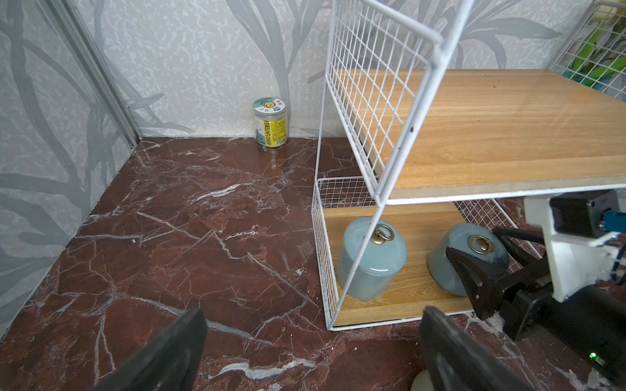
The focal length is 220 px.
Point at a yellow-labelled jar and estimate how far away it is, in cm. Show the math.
Pixel: (270, 123)
Opposite edges: (255, 123), (287, 121)
Span in the image = sqrt((287 - 255)**2 + (123 - 121)**2) = 32 px
Physical span ~ 7.7 cm
Distance from the camera = focal length * physical span / span in the image = 220 * 7.7 / 32 = 52.9 cm
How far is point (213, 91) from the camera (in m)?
0.527
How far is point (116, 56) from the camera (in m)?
0.457
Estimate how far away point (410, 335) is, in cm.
30.3
